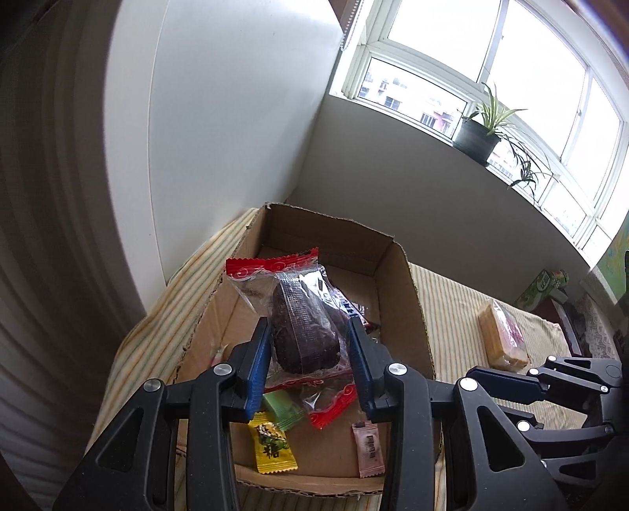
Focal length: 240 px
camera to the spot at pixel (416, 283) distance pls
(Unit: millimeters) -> 327
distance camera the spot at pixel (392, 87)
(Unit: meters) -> 1.056
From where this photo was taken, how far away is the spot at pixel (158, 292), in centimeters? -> 18.0
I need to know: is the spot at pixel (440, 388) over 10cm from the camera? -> no
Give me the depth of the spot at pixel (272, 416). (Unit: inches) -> 5.6
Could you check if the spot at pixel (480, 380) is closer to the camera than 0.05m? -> no
